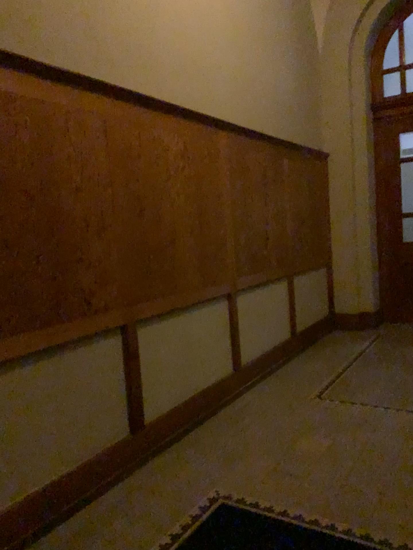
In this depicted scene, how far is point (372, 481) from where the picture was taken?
2.46m

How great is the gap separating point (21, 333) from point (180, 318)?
4.24 feet

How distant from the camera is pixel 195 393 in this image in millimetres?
3385

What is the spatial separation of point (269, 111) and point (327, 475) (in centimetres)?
337

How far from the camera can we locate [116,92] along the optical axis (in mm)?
2703

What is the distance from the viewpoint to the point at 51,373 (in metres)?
2.31

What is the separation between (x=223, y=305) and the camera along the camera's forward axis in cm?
374

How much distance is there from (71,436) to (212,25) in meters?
3.21

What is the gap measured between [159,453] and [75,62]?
235 centimetres

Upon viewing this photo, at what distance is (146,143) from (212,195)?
2.70 feet

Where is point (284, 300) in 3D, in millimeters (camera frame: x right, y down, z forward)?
(804, 327, 4738)

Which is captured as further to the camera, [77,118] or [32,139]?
[77,118]

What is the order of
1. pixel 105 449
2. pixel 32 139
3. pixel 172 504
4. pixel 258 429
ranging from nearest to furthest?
pixel 32 139, pixel 172 504, pixel 105 449, pixel 258 429

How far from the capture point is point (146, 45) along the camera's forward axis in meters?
2.98

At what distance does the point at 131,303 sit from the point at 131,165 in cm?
83

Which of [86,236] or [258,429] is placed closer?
[86,236]

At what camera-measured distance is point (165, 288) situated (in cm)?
308

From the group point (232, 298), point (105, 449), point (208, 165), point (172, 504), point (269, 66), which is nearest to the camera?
point (172, 504)

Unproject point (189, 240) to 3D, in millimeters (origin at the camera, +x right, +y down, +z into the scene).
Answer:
(-117, -203, 3307)

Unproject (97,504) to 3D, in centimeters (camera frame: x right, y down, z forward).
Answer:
(-57, 123, 240)

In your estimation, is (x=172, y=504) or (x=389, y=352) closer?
(x=172, y=504)

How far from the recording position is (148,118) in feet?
9.69

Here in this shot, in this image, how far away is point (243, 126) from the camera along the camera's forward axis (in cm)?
405
